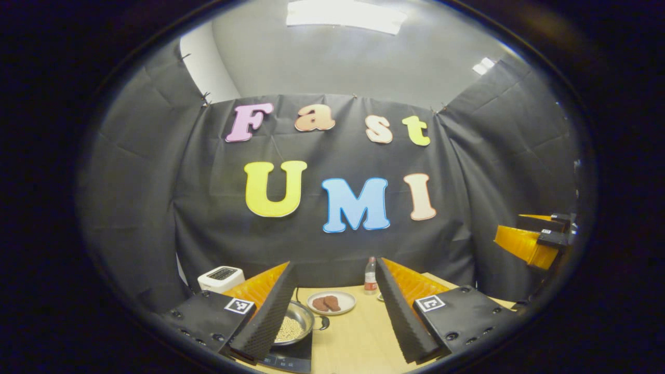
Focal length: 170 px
**How much farther from the viewer is the spot at (219, 92) than the spot at (359, 247)?
[1] 7.2 in
[2] 14.4 in
[3] 28.8 in**
3

**Could you tell me how far apart the spot at (360, 297) and the spot at (219, 92) really are?
[1] 67.1 in
[2] 116.9 in
[3] 203.4 in
[4] 354.1 in**
2

**From the camera, how far is the spot at (362, 157)?
[1] 65.1 in
[2] 38.9 in**
2

**Depth reading at the spot at (319, 307)?
[1] 11.1 in
[2] 74.2 in
[3] 20.9 in
[4] 39.4 in**
3

**What's the depth of the spot at (259, 112) in this frame?
[1] 74.8 in
[2] 138.2 in
[3] 255.2 in
[4] 40.5 in**
4

**From where the camera is, is the spot at (288, 84) the more distant one compared to the spot at (360, 297)?
[1] Yes
[2] No**
1

